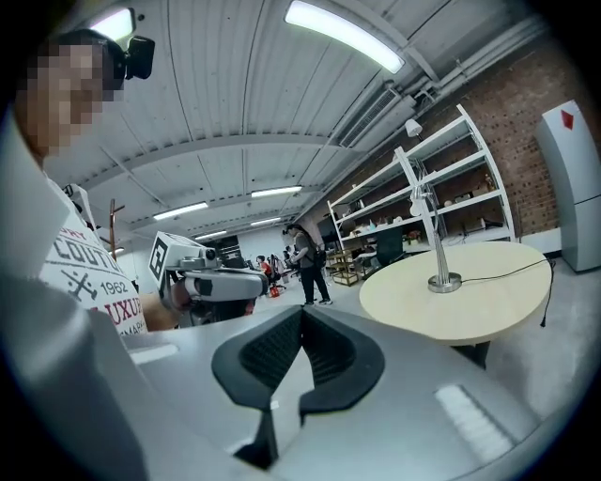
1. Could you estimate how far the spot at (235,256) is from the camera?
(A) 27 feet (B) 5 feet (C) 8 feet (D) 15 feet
D
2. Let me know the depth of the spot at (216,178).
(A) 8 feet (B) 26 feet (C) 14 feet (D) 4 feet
A
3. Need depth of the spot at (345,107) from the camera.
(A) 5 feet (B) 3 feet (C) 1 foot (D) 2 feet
A
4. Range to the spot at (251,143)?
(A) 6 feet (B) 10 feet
A
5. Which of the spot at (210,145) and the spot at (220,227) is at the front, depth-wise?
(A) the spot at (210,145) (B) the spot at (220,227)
A
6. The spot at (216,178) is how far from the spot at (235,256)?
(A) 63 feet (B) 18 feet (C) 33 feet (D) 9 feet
D
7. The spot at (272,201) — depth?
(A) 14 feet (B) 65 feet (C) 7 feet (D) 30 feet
A
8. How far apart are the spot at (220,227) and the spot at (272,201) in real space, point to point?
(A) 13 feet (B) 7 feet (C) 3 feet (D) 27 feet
B
